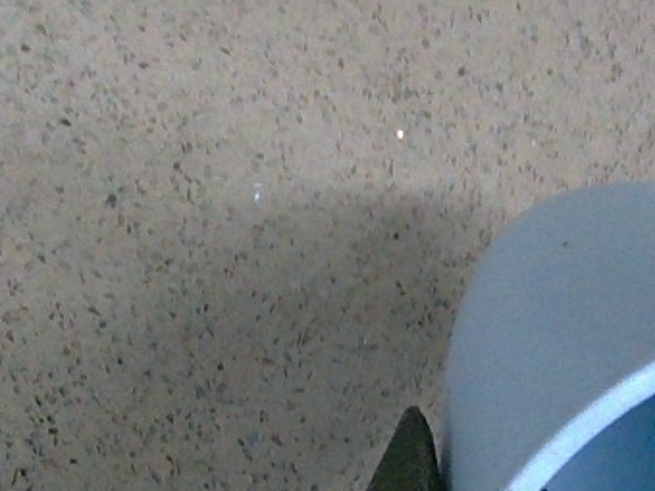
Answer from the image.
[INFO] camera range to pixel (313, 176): 9.2 inches.
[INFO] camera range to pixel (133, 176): 8.6 inches.
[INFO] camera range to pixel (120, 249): 8.3 inches.
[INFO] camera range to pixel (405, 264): 9.2 inches.
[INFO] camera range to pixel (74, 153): 8.4 inches.
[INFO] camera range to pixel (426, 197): 9.5 inches.
